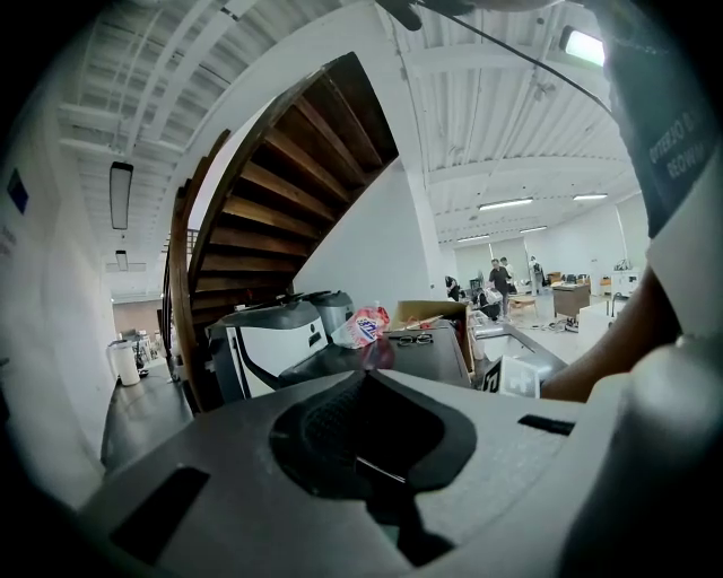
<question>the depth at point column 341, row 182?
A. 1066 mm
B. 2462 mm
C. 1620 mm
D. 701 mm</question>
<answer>C. 1620 mm</answer>
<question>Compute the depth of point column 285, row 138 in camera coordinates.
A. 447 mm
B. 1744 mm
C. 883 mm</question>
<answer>C. 883 mm</answer>
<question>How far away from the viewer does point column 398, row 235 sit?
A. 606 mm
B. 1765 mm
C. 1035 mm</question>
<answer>B. 1765 mm</answer>
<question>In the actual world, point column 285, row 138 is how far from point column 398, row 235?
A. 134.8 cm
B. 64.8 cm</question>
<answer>A. 134.8 cm</answer>
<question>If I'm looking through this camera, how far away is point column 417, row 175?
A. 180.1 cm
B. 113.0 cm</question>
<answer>A. 180.1 cm</answer>
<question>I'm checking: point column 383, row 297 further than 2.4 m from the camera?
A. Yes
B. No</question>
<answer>B. No</answer>
